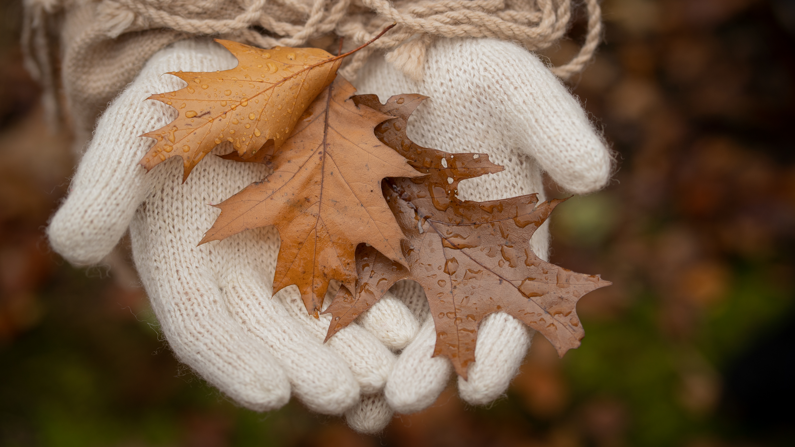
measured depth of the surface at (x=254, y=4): 0.257 m
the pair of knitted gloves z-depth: 0.255 m
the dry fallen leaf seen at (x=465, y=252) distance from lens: 0.247 m
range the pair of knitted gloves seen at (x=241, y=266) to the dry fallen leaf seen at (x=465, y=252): 0.089 m
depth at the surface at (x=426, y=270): 0.247 m
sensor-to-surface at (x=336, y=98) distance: 0.249 m
